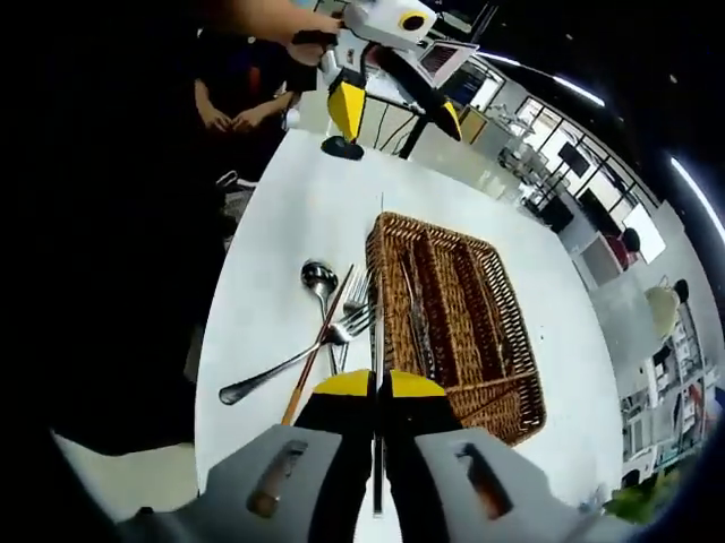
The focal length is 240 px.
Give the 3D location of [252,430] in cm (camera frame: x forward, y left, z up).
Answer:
(15.9, 11.6, -15.6)

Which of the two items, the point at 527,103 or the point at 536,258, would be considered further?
the point at 527,103

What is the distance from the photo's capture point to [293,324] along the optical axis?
0.252 metres

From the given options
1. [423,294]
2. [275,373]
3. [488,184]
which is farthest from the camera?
[488,184]

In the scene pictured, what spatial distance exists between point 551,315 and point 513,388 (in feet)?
0.981

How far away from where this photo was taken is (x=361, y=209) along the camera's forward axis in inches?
16.46

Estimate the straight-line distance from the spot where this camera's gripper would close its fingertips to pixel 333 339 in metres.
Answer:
0.141

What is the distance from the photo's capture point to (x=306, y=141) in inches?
19.44

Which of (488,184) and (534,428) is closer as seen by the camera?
(534,428)

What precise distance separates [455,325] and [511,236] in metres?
0.427

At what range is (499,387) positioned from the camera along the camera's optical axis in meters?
0.295

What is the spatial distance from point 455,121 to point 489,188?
11.882ft

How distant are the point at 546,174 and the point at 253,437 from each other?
5.976 m

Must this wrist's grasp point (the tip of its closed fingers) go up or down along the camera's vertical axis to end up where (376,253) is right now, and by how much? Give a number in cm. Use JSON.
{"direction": "up", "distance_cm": 6.8}

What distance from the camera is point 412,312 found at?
316mm

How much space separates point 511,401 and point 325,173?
1.740 feet

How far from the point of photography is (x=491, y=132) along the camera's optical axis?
402.0 cm

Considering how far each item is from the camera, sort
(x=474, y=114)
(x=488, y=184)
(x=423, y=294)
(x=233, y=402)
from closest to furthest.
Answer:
(x=233, y=402) < (x=423, y=294) < (x=488, y=184) < (x=474, y=114)

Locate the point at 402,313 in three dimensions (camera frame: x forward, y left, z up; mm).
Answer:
(315, -35, -68)

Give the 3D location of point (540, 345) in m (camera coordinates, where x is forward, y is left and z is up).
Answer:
(0.401, -0.351, -0.176)

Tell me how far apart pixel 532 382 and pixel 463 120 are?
223.71 inches

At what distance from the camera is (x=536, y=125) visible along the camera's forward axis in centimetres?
421.5

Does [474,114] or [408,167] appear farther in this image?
[474,114]

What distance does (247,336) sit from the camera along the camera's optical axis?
0.720ft

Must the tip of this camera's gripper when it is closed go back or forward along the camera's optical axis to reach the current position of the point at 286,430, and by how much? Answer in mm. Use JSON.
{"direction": "back", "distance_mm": 74}

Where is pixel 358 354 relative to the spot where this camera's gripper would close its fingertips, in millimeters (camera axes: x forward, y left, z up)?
(135, 32, -51)

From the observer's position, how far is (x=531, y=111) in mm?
4240
